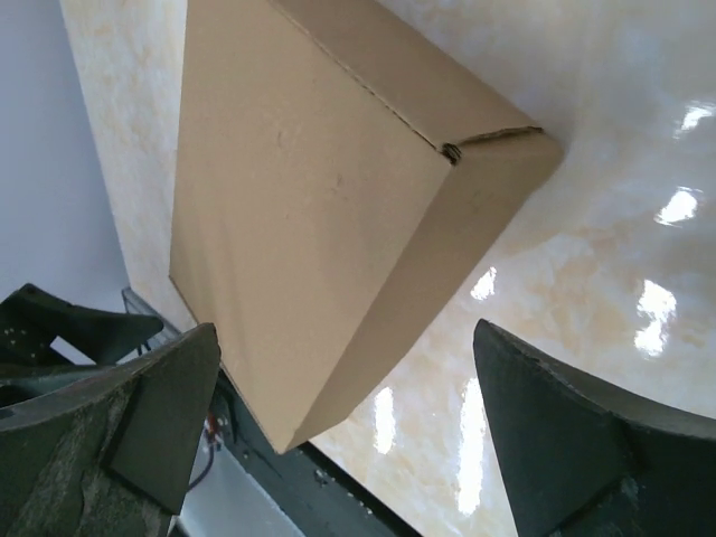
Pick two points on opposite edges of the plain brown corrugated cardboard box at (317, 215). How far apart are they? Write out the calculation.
True size ≈ 19.4 cm
Edges: (181, 105), (438, 313)
Size in pixels = √((438 - 181)² + (313 - 105)²) = 331 px
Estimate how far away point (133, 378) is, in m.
0.09
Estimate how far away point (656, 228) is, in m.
0.15
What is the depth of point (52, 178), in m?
0.67
